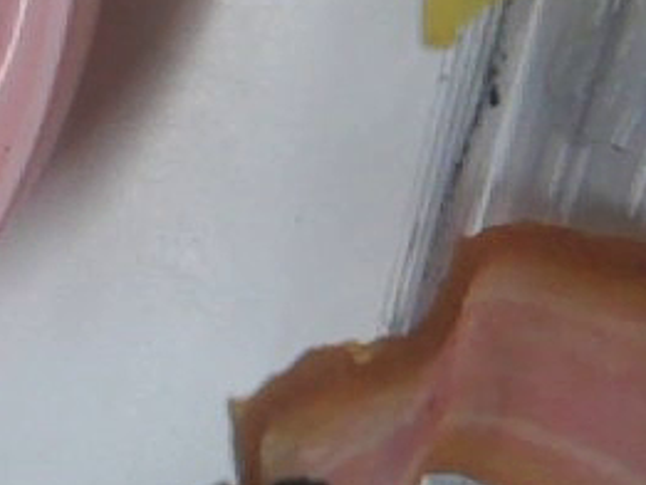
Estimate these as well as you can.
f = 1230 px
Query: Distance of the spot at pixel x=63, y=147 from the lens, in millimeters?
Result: Its depth is about 196 millimeters.
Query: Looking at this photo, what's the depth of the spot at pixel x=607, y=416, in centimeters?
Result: Roughly 18.3 centimeters.
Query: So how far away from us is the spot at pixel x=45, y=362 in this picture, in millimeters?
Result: The camera is 211 millimeters from the spot at pixel x=45, y=362.
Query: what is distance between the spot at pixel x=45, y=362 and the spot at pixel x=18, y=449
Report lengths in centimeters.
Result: Just about 1.9 centimeters.
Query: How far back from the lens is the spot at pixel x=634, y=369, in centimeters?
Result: Roughly 17.9 centimeters.
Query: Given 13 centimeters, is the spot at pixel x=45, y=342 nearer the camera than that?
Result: no
